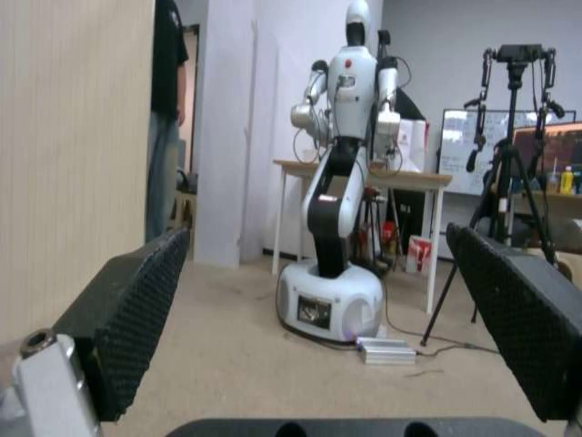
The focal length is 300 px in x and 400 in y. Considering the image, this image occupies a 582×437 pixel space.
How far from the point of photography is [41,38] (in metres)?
1.035

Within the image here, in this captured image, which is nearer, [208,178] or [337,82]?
[337,82]

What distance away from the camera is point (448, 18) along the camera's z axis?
154.86 inches

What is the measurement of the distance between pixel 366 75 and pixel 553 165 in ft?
6.285

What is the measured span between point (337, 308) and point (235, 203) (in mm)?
1195

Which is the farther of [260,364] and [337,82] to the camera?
[337,82]

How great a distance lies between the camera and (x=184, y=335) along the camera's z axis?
1221 mm

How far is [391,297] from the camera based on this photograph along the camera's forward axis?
6.897ft

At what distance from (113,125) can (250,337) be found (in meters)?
0.908

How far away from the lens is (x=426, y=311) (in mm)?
1908

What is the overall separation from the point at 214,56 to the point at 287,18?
870 mm

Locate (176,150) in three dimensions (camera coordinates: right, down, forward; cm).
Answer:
(-68.0, -29.4, 170.9)

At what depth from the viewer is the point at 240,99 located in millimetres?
2219

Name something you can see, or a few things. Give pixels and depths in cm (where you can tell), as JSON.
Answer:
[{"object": "tripod", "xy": [505, 176]}, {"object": "wooden table", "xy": [410, 179], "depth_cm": 192.4}]

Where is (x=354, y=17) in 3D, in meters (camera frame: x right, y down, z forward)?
(0.300, -0.756, 1.486)

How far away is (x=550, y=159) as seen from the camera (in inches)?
93.45

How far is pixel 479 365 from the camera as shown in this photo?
1.316 m

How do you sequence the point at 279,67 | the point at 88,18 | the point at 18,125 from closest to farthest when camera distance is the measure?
the point at 18,125 < the point at 88,18 < the point at 279,67
